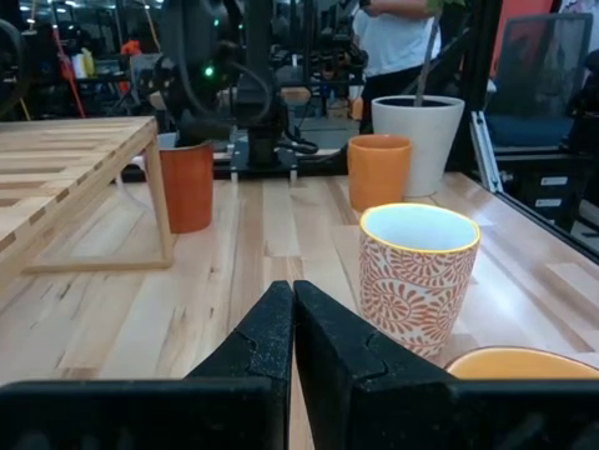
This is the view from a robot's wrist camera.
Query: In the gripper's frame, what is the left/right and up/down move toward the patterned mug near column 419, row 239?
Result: Right: 13.4 centimeters; down: 7.3 centimeters
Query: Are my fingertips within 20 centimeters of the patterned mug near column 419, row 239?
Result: Nope
